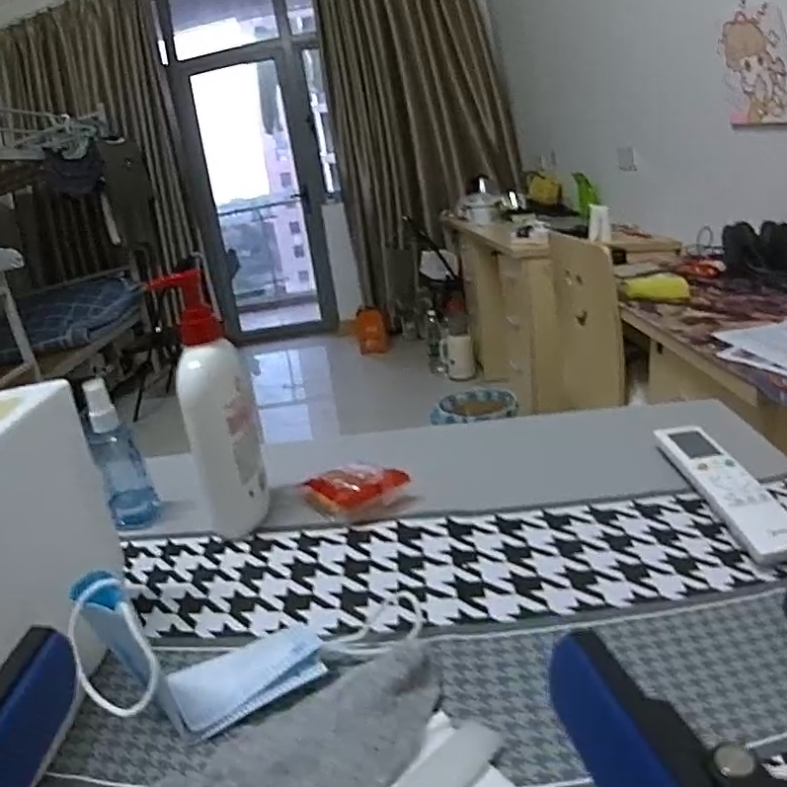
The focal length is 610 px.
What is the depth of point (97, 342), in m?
3.121
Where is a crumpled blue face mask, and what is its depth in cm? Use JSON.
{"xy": [232, 681], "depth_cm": 30.5}
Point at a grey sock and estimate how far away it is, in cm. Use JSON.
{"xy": [281, 770], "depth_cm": 25.1}
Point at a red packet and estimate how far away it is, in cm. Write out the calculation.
Location: (357, 489)
Endpoints: (309, 500), (408, 476)
Size in pixels = √((408 − 309)² + (500 − 476)²) = 102 px
Physical size ≈ 8.0 cm
Depth = focal length × physical size ÷ size in pixels = 610 × 8.0 ÷ 102 = 47.8 cm
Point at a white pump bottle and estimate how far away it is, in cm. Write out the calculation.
Location: (222, 434)
Endpoints: (184, 271), (249, 532)
Size in pixels = √((249 − 184)² + (532 − 271)²) = 269 px
Physical size ≈ 19.9 cm
Depth = focal length × physical size ÷ size in pixels = 610 × 19.9 ÷ 269 = 45.1 cm
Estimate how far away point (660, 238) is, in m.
1.672
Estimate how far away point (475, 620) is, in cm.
33.4
